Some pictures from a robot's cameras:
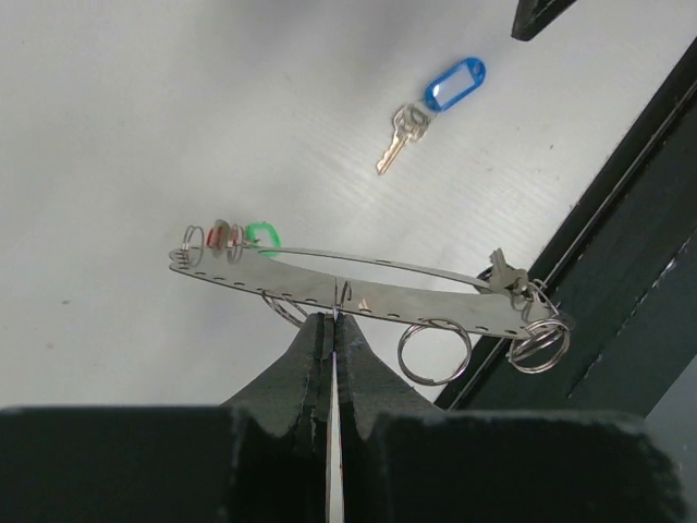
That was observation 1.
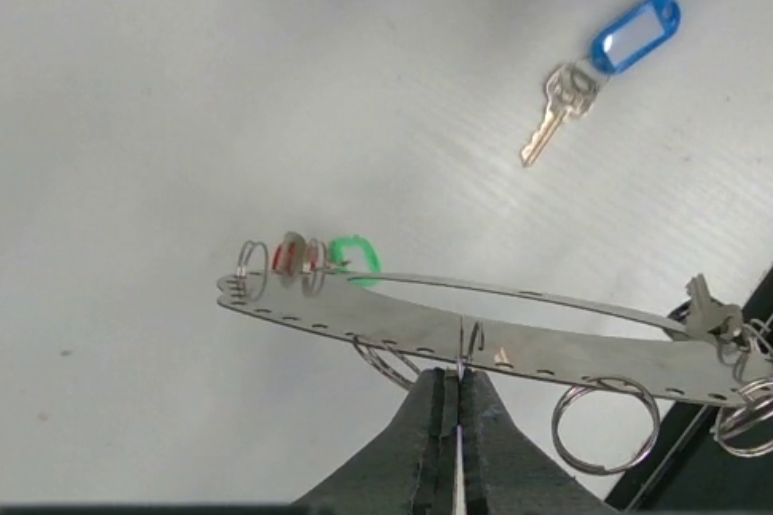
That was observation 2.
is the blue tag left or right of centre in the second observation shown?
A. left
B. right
B.
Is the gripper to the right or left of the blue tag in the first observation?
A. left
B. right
A.
